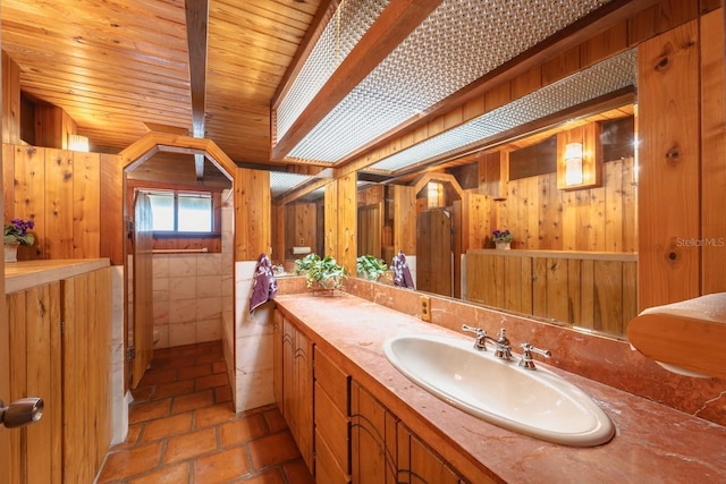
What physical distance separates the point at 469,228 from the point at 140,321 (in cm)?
282

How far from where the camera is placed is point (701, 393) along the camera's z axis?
2.51ft

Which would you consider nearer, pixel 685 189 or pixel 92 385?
pixel 685 189

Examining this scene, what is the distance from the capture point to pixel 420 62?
116 centimetres

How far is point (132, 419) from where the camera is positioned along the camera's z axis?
2150mm

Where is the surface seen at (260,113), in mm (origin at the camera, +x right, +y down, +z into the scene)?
(-777, -970, 2262)

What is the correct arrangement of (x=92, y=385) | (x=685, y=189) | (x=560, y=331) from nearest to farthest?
(x=685, y=189)
(x=560, y=331)
(x=92, y=385)

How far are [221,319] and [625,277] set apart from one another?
3.97 metres

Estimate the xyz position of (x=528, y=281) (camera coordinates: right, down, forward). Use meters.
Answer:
(0.68, 0.16, 1.23)

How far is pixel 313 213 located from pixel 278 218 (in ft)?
1.13

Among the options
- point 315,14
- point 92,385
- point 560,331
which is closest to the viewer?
point 560,331

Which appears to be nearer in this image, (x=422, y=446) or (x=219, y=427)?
(x=422, y=446)

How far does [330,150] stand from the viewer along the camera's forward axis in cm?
217

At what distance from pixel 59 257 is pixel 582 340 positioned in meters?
2.66

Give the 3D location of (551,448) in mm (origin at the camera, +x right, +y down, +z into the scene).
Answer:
(418, 457, 662)

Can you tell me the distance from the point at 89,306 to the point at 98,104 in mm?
1549

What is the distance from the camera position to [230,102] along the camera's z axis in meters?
2.09

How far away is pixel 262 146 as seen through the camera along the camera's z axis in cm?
296

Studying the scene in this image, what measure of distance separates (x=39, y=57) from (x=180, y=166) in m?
1.97

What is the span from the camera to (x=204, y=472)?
1696 mm

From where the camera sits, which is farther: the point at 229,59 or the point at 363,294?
the point at 363,294

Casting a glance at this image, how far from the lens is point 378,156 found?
209cm

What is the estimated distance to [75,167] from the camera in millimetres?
1811
